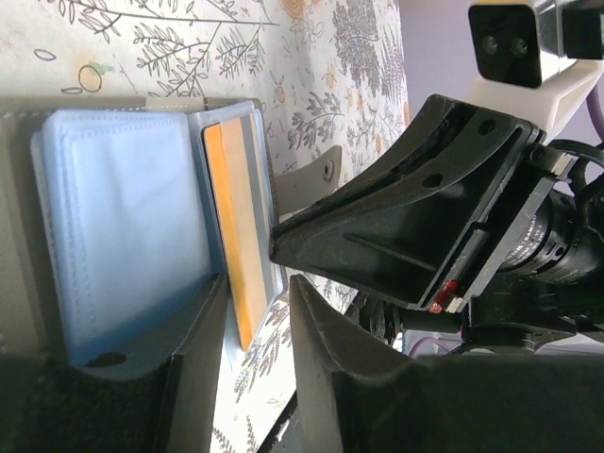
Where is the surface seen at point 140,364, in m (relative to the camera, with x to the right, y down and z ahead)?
(-0.028, 0.024, 0.067)

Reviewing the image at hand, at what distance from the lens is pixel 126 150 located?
0.329 ft

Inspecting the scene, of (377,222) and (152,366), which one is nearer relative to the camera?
(152,366)

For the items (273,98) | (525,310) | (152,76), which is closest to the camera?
(152,76)

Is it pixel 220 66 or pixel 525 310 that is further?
pixel 525 310

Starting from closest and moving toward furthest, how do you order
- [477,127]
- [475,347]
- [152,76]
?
[152,76]
[477,127]
[475,347]

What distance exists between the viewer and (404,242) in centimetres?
20.4

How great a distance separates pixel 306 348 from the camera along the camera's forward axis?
10.3cm

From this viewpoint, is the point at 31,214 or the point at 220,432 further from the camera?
the point at 220,432

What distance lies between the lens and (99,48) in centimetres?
12.2

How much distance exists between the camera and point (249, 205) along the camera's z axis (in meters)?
0.167

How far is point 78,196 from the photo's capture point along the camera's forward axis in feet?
0.282

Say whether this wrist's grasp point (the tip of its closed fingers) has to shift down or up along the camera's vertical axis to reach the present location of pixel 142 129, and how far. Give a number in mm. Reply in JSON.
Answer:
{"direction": "up", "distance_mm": 47}

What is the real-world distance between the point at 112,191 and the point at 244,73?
0.125 metres

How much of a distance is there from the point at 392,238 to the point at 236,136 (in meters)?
0.091

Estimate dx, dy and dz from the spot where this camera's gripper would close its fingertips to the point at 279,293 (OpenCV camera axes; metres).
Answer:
(0.004, 0.014, 0.059)

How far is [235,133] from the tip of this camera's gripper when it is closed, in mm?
58

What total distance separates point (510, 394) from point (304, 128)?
0.796ft

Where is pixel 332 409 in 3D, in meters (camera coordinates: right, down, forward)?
(0.005, 0.031, 0.068)

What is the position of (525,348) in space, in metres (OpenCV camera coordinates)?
(0.183, 0.101, 0.348)

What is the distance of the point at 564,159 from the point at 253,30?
0.156 meters

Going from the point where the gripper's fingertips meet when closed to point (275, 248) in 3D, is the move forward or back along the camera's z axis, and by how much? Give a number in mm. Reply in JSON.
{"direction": "forward", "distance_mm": 40}

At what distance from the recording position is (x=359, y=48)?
382 mm

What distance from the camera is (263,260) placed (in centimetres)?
18.0

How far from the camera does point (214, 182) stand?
5.42 inches

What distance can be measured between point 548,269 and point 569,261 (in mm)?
12

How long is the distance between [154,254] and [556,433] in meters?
0.102
